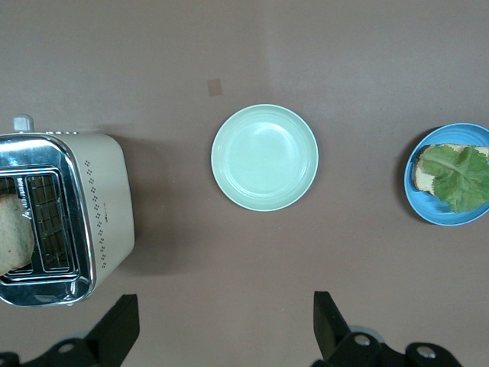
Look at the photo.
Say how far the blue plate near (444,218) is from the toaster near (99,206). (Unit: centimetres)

63.3

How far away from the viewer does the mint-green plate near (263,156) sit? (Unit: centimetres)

56.7

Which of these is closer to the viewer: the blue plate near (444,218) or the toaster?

toaster

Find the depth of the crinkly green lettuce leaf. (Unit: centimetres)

54.1

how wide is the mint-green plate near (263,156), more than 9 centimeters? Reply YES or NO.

YES

